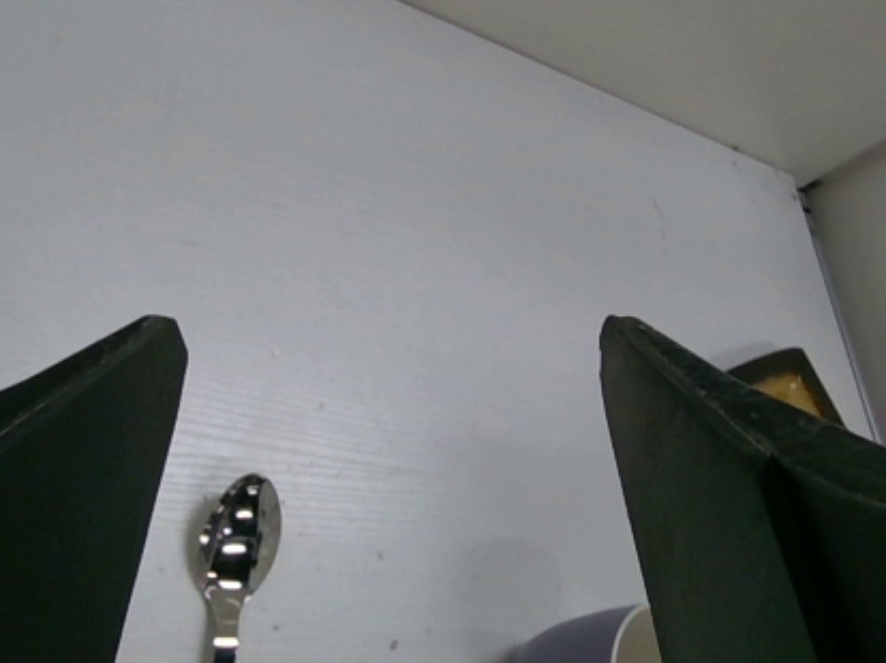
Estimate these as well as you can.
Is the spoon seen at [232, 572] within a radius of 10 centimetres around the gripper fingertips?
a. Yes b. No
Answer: b
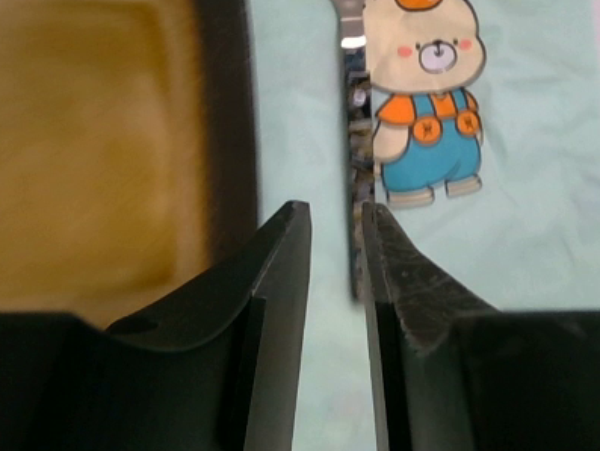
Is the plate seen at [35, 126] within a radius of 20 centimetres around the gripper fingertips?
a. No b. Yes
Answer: b
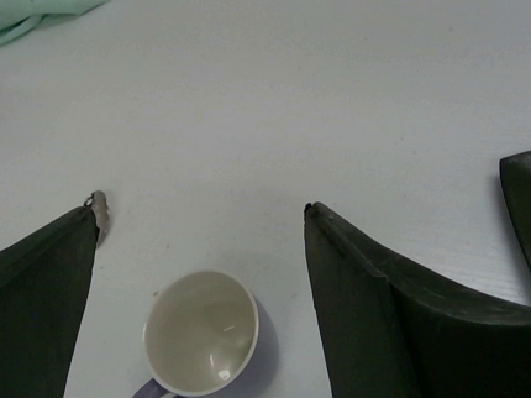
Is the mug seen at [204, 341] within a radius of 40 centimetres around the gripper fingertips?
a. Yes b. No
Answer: a
